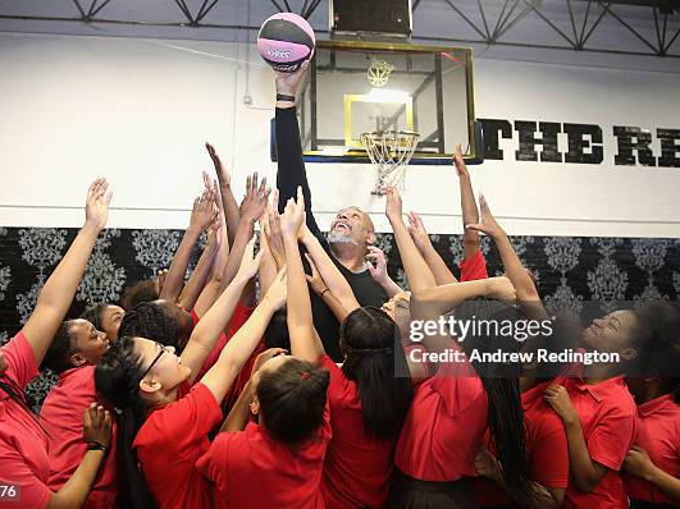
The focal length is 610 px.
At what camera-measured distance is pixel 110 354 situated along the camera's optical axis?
184 centimetres

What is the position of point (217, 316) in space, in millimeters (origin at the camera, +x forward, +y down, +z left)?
(2142, 219, 433)

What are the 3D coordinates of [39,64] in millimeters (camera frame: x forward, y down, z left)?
(5373, -1693, 2678)

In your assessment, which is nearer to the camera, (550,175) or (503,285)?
(503,285)

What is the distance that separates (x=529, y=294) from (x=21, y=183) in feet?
14.7

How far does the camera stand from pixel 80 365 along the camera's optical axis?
2.50m

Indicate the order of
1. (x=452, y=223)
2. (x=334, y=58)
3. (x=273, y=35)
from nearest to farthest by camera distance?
(x=273, y=35), (x=334, y=58), (x=452, y=223)

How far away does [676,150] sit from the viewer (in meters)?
6.30

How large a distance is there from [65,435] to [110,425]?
1.02 ft

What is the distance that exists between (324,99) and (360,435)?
10.7ft

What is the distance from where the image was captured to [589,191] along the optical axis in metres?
6.08

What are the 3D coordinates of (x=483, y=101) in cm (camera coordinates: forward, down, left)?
(602, -150, -140)

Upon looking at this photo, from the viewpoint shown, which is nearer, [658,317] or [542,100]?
[658,317]

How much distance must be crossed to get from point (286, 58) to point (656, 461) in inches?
87.4

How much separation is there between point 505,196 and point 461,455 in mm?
4319

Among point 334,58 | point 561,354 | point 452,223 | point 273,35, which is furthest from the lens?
point 452,223

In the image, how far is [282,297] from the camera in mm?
2267

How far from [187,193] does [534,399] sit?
156 inches

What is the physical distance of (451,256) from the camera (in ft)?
18.7

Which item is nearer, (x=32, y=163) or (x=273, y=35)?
(x=273, y=35)

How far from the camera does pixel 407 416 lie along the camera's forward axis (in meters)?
2.00

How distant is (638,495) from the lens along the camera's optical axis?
2206mm

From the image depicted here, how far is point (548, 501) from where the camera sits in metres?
2.01
